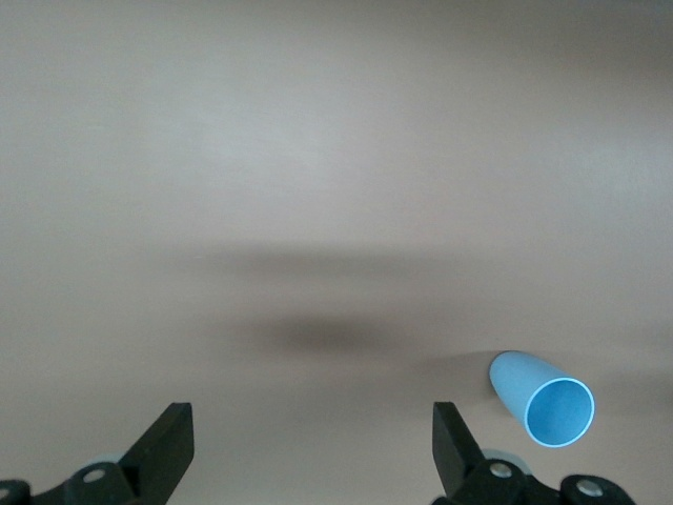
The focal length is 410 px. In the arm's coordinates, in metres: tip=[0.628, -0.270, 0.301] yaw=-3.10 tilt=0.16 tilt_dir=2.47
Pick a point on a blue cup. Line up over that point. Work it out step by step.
Blue cup: pixel (548, 400)
Spot straight below the gripper: (298, 262)
Gap right in the image ≈ 0.270 m
Gap up in the image ≈ -0.155 m
Image right, in the arm's axes = (cos(yaw), sin(yaw)) = (cos(-3.10), sin(-3.10)) = (-0.999, -0.042)
Image up, in the arm's axes = (-sin(yaw), cos(yaw)) = (0.042, -0.999)
Move = gap right × image right + gap up × image up = 0.270 × (-0.999, -0.042) + (-0.155) × (0.042, -0.999) = (-0.276, 0.144) m
Goal = tip + move = (0.628, -0.270) + (-0.276, 0.144) = (0.352, -0.126) m
Length of the move = √((-0.276)² + 0.144²) = 0.311 m
Lined up to begin with (within 0.02 m)? 0.311 ≥ 0.02, so no
